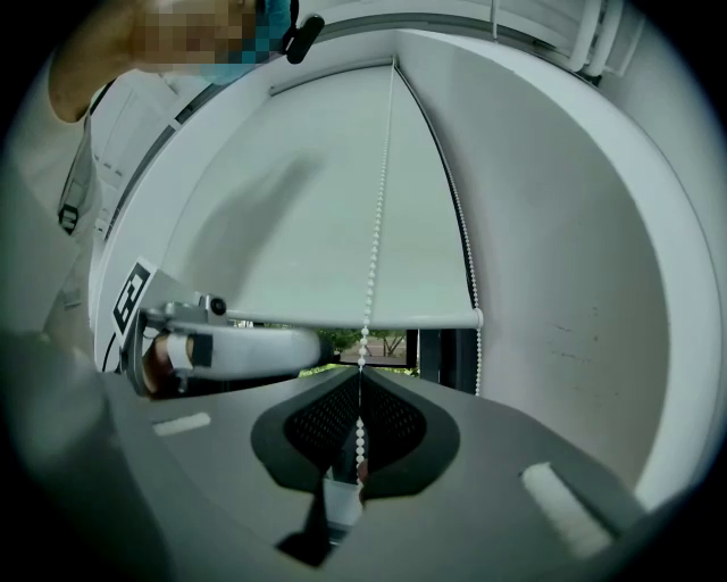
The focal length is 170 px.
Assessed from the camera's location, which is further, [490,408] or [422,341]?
[422,341]

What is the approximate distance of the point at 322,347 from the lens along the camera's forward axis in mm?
96

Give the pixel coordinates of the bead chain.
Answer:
[374, 246]

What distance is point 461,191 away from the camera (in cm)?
24.5

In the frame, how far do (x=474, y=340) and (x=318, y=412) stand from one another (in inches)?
9.35

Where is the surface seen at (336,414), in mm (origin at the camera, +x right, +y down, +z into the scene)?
(-15, 65, 76)

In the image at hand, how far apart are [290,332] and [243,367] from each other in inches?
1.26

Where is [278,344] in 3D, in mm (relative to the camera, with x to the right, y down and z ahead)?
(-47, 31, 84)

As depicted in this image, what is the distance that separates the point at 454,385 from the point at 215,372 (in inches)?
10.73

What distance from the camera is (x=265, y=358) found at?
0.263 ft

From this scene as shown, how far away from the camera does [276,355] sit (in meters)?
0.08

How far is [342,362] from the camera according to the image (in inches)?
24.64

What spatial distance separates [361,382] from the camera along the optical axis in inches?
3.77

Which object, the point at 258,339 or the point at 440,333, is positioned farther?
the point at 440,333

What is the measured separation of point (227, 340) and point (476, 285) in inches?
11.17

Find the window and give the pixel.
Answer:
(437, 340)

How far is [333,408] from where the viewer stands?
0.07 m

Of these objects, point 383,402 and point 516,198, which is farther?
point 516,198

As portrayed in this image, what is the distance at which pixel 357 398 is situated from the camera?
0.314 feet
